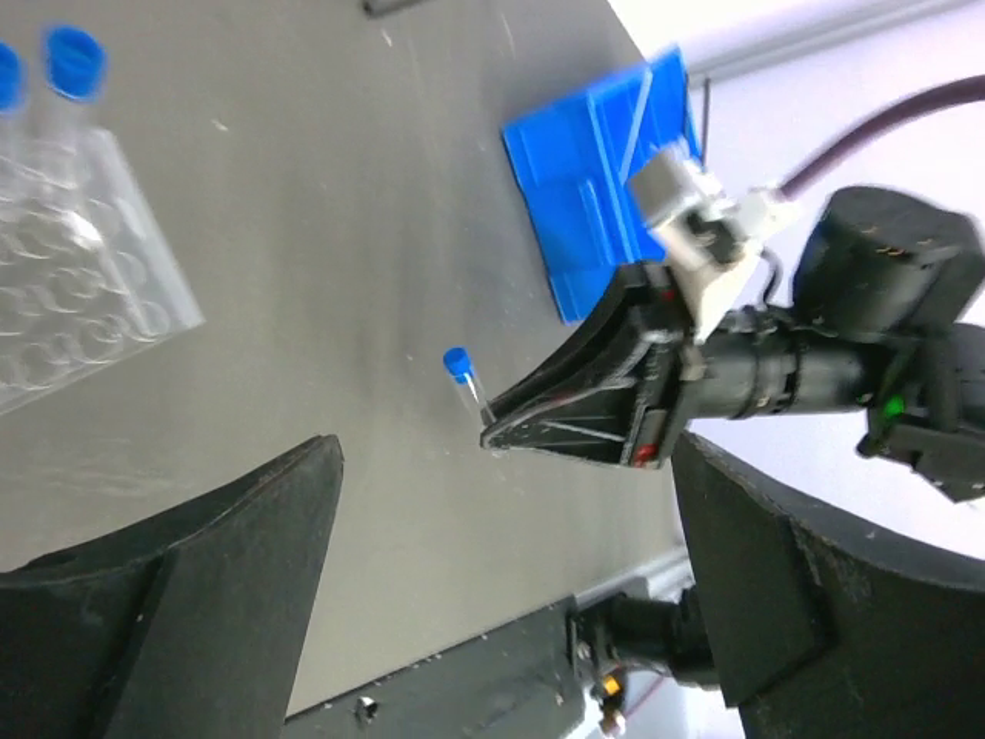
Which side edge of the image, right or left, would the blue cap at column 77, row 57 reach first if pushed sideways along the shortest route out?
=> left
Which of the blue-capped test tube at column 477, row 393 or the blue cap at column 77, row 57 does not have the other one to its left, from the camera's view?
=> the blue cap
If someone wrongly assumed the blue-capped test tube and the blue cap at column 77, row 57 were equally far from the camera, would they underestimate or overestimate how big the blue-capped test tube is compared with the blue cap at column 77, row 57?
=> underestimate
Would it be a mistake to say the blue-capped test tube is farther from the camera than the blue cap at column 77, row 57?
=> no
